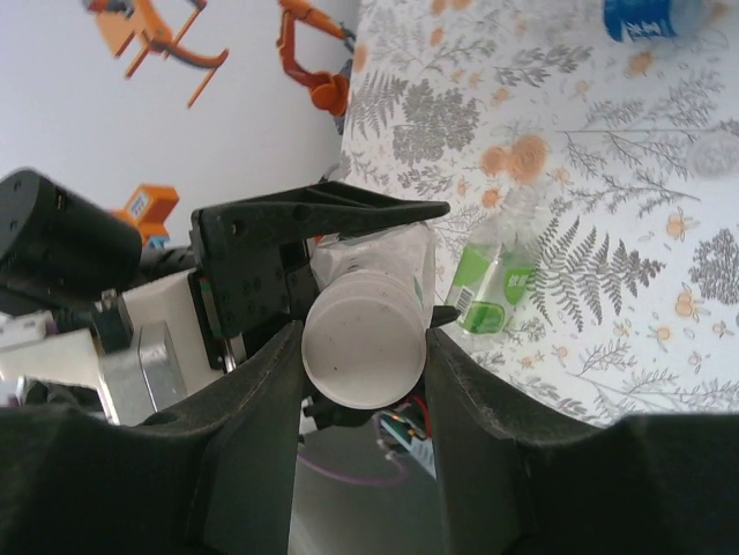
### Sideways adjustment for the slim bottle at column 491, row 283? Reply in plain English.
My estimate is 11.1 centimeters to the right.

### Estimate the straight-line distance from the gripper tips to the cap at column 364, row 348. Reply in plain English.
That's about 0.6 centimeters.

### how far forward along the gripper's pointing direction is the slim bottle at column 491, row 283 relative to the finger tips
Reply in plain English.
The slim bottle at column 491, row 283: 18.4 centimeters.

